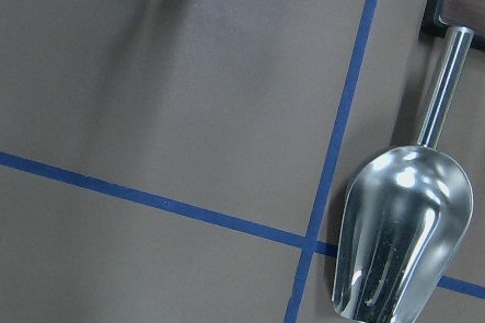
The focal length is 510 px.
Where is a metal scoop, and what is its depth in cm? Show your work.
Pixel: (406, 212)
Opposite edges: (364, 167), (470, 183)
Apparent size = sqrt((470 - 364)**2 + (183 - 167)**2) = 107 px
Real size ~ 7.7 cm
Depth = focal length * real size / apparent size = 510 * 7.7 / 107 = 36.7 cm
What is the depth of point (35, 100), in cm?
40.3
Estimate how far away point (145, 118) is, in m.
0.410
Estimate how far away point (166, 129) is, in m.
0.410
